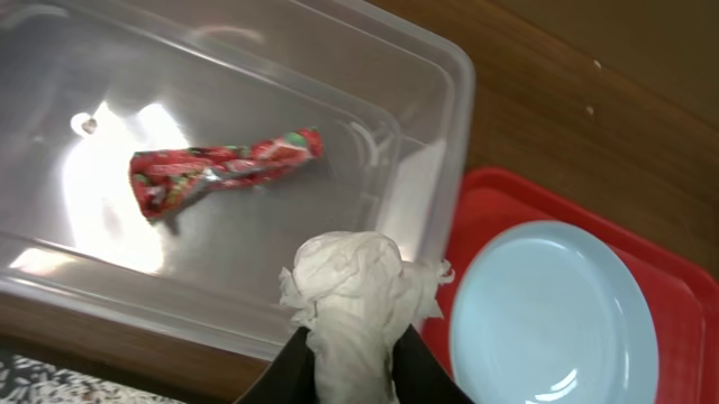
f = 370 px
- Find the distance between the spot at column 303, row 17 and the camera.
a) 10.0 cm
b) 44.3 cm
c) 21.1 cm
- c
- What depth does the camera see the spot at column 347, row 358 at?
a) 7.7 cm
b) 15.2 cm
- a
- What is the distance between the camera and the spot at column 242, row 73?
a) 11.5 cm
b) 7.4 cm
c) 17.9 cm
d) 27.9 cm
- d
- Okay, how far behind the spot at column 140, row 329 does the spot at column 569, row 164 sit?
a) 11.9 cm
b) 20.4 cm
- a
- The spot at column 594, row 35 closer than the spot at column 72, row 350?
a) No
b) Yes
- a
